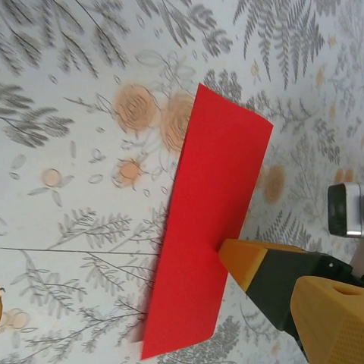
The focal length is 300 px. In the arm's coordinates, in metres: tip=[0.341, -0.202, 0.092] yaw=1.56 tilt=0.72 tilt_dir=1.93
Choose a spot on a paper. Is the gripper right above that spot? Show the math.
Paper: pixel (207, 228)
Spot straight below the gripper: (46, 226)
Offset right in the image ~ 0.130 m
Offset up in the image ~ -0.033 m
Image right, in the arm's axes = (cos(yaw), sin(yaw)) = (cos(1.56), sin(1.56)) = (0.011, 1.000)
Image up, in the arm's axes = (-sin(yaw), cos(yaw)) = (-1.000, 0.011)
Move = offset right * image right + offset up * image up = 0.130 * (0.011, 1.000) + (-0.033) * (-1.000, 0.011) = (0.034, 0.130) m
New position = tip + move = (0.341, -0.202) + (0.034, 0.130) = (0.375, -0.072) m
Length of the move = sqrt(0.034**2 + 0.130**2) = 0.134 m
Lined up (within 0.02 m)? 0.134 >= 0.02, so no
